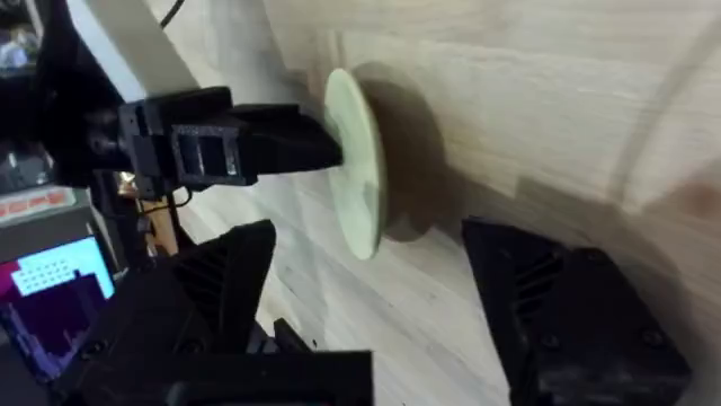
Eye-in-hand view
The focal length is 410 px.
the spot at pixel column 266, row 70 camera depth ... 352 mm
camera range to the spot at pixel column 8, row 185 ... 2568 mm
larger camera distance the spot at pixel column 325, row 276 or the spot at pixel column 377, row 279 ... The spot at pixel column 325, row 276
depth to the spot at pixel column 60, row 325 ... 1739 mm
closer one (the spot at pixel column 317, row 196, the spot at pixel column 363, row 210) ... The spot at pixel column 363, row 210
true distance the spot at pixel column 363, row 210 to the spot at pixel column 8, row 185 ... 3222 mm
